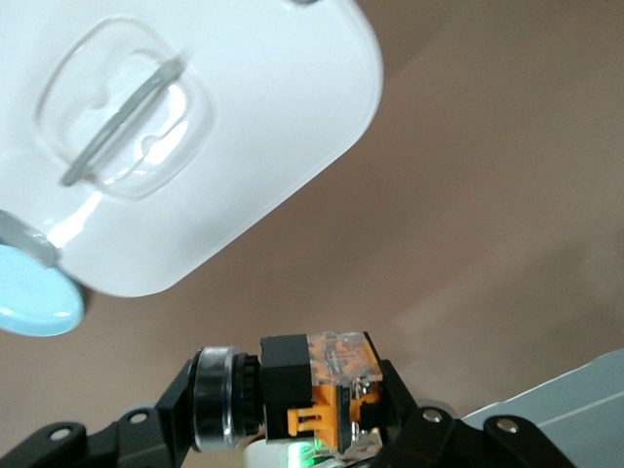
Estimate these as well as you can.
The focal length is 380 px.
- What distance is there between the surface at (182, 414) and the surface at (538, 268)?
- Around 54.3 cm.
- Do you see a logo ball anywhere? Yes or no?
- No.
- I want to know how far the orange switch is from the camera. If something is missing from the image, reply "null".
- Around 12.1 cm.
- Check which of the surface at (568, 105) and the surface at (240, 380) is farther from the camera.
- The surface at (568, 105).
